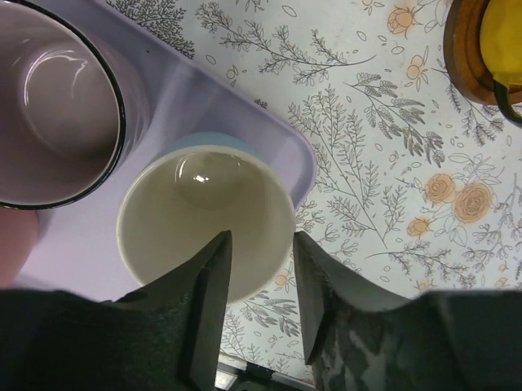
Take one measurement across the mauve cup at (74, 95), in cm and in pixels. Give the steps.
Actual span ≈ 7.4 cm
Edges: (74, 28), (74, 200)
Apparent span = 200 − 28 = 172 px
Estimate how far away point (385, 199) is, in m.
0.276
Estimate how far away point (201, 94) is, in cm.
22.4
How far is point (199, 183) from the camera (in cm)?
23.6
